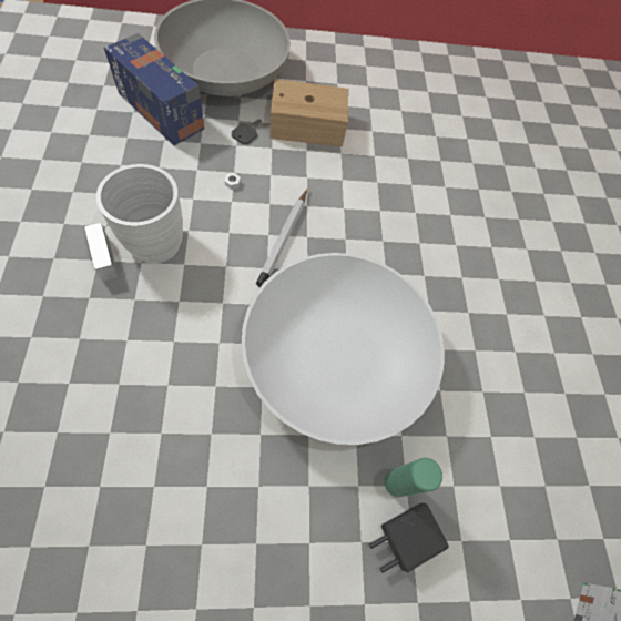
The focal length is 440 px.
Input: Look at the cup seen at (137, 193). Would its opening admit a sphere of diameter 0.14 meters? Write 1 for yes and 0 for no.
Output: 0
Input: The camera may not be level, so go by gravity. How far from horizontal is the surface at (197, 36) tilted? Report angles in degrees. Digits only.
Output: 36
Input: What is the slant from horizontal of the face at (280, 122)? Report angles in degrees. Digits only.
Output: 90
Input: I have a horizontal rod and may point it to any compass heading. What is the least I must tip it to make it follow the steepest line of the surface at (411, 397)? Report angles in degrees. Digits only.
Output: 50
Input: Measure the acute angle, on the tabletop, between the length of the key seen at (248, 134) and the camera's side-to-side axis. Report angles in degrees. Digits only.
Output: 54
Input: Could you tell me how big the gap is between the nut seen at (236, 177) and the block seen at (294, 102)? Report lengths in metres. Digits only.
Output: 0.08
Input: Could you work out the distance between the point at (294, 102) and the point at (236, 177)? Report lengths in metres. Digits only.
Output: 0.12
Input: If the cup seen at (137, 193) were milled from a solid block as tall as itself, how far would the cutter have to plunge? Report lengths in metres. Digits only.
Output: 0.08
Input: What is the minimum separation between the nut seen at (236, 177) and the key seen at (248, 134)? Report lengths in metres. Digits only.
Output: 0.06
